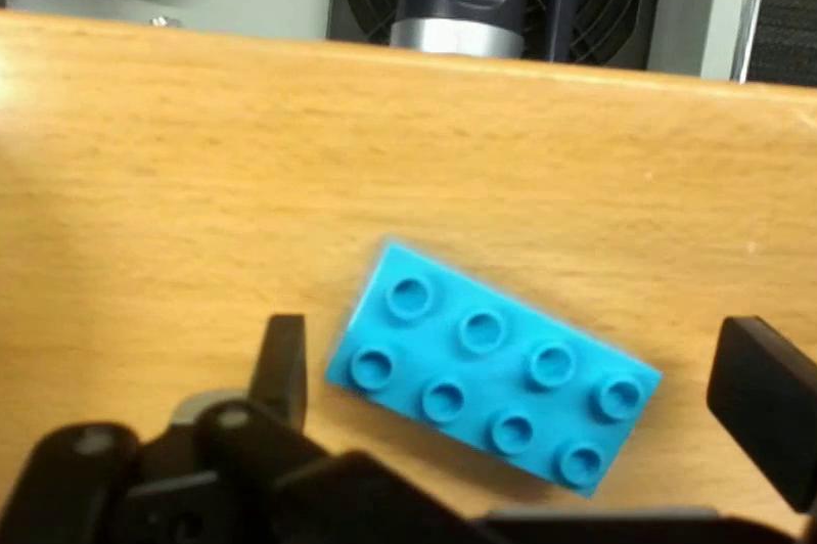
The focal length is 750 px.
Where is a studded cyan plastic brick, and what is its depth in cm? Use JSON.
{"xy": [491, 367], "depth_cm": 16.4}
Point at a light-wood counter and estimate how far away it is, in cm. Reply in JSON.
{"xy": [148, 245], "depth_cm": 16.4}
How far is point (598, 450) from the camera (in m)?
0.17
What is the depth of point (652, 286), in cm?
17.4
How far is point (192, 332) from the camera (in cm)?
16.9
